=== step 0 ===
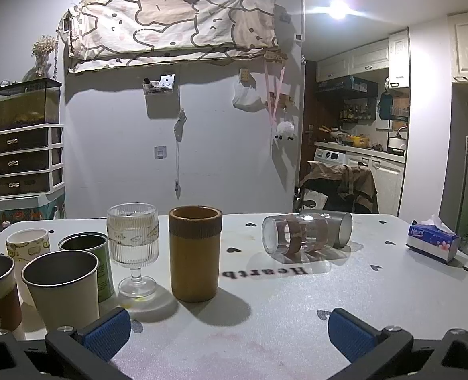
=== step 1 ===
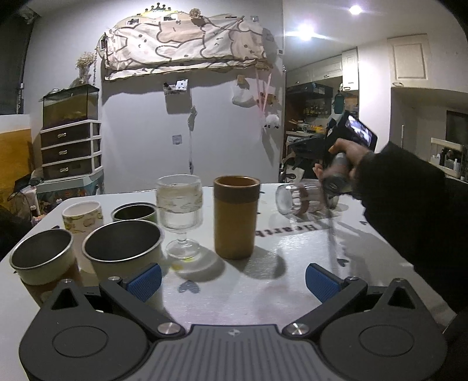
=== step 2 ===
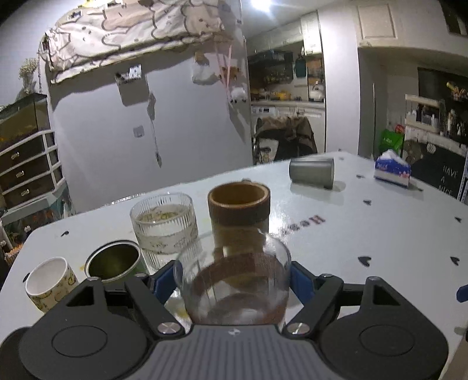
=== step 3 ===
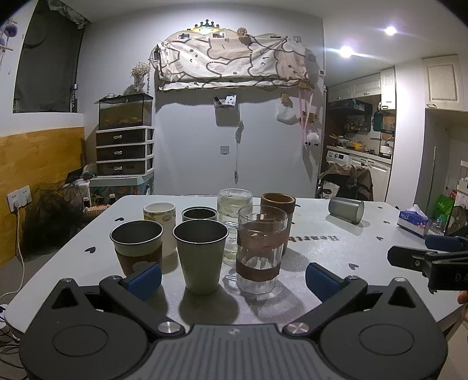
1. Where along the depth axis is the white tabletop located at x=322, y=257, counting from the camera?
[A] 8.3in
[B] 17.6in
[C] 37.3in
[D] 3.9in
[B] 17.6in
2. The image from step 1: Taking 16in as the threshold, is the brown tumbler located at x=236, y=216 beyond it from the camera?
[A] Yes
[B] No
[B] No
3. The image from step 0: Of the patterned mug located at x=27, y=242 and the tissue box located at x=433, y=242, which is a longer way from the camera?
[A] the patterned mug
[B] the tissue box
[B] the tissue box
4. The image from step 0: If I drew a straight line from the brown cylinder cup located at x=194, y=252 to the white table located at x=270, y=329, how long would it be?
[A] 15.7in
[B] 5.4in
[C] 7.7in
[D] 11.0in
[B] 5.4in
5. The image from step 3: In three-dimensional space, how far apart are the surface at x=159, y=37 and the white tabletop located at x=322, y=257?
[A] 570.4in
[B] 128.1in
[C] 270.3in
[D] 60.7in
[D] 60.7in
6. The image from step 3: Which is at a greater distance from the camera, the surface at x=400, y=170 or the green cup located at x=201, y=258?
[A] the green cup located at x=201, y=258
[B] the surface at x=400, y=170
[B] the surface at x=400, y=170
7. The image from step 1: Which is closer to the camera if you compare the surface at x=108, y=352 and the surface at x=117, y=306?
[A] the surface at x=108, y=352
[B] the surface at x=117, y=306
[A] the surface at x=108, y=352
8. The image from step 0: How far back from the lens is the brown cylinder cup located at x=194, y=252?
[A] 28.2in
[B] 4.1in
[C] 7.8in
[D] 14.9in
[D] 14.9in
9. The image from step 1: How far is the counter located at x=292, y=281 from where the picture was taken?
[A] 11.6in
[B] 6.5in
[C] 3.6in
[A] 11.6in
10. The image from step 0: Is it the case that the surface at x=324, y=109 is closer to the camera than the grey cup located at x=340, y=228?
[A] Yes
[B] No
[B] No
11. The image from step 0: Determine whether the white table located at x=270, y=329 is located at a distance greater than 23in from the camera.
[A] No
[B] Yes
[A] No
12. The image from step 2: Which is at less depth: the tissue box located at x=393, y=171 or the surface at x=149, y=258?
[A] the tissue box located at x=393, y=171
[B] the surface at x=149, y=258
[B] the surface at x=149, y=258
